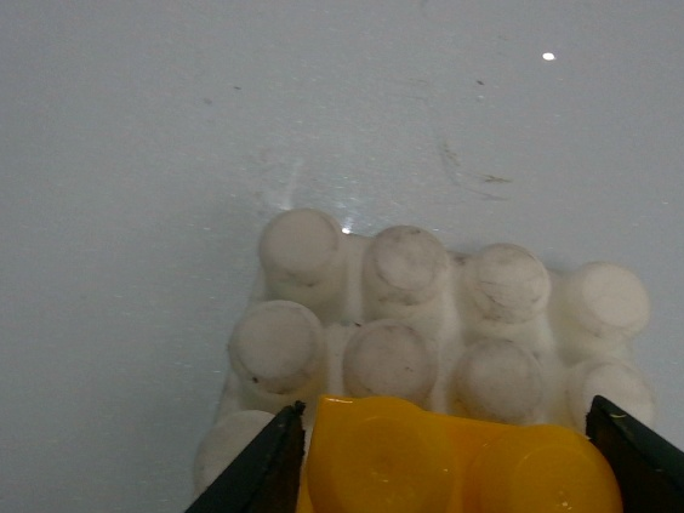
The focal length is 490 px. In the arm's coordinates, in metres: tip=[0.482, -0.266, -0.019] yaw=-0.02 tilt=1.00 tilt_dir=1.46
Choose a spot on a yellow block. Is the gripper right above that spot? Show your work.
Yellow block: at (455, 485)
Spot straight below the gripper: (386, 445)
Gap right in the image ≈ 0.002 m
Gap up in the image ≈ -0.017 m
Image right, in the arm's axes = (cos(yaw), sin(yaw)) = (cos(-0.02), sin(-0.02)) = (1.000, -0.020)
Image up, in the arm's axes = (-sin(yaw), cos(yaw)) = (0.020, 1.000)
Move = gap right × image right + gap up × image up = 0.002 × (1.000, -0.020) + (-0.017) × (0.020, 1.000) = (0.002, -0.017) m
New position = tip + move = (0.482, -0.266) + (0.002, -0.017) = (0.484, -0.283) m
Length of the move = √(0.002² + (-0.017)²) = 0.017 m
Lined up (within 0.02 m)? 0.017 < 0.02, so yes
